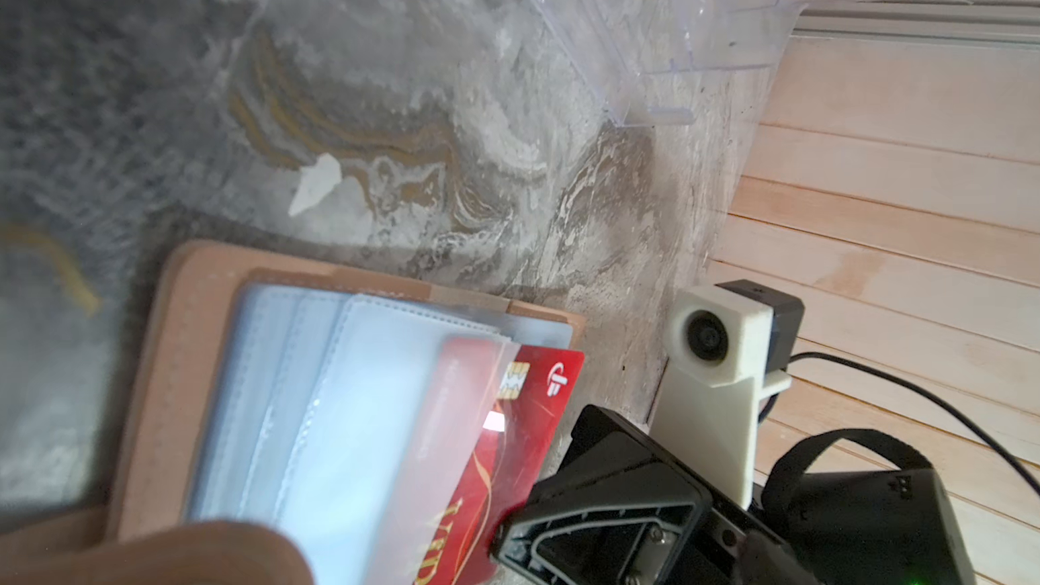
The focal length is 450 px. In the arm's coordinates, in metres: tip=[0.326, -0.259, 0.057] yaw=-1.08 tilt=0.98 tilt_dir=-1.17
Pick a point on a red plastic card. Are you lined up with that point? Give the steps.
Red plastic card: at (527, 440)
Going straight down, the gripper lands at: (382, 481)
Gap right in the picture ≈ 0.051 m
Gap up in the picture ≈ -0.025 m (measured parallel to the ground, though from here the point appears above the landing spot)
Picture right, in the arm's axes = (cos(yaw), sin(yaw)) = (cos(-1.08), sin(-1.08)) = (0.471, -0.882)
Picture up, in the arm's axes = (-sin(yaw), cos(yaw)) = (0.882, 0.471)
Move = gap right · picture right + gap up · picture up = 0.051 · (0.471, -0.882) + (-0.025) · (0.882, 0.471) = (0.002, -0.057) m
New position = tip + move = (0.326, -0.259) + (0.002, -0.057) = (0.328, -0.316) m
Distance to move = √(0.002² + (-0.057)²) = 0.057 m
Lined up (within 0.02 m)? 0.057 ≥ 0.02, so no
